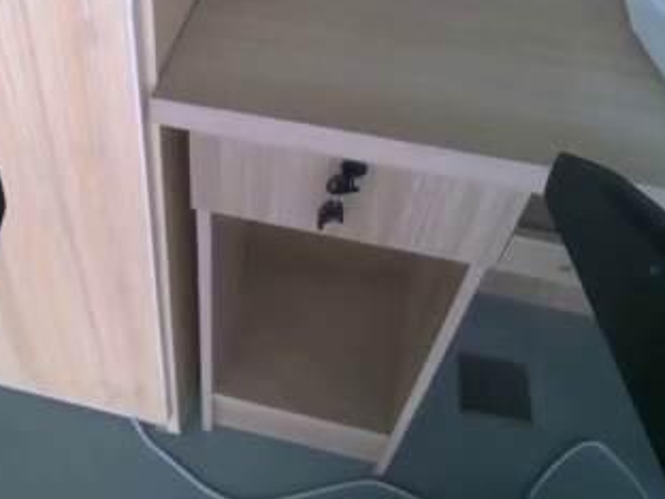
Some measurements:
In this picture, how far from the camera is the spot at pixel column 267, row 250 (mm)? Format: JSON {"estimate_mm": 1062}
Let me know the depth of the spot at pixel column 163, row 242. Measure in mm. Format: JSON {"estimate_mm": 639}
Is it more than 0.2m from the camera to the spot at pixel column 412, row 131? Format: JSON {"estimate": true}
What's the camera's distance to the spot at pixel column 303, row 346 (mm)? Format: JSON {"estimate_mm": 984}
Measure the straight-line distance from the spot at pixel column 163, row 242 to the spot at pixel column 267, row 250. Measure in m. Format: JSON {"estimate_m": 0.426}
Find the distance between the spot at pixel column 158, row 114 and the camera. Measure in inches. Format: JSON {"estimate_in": 20.2}
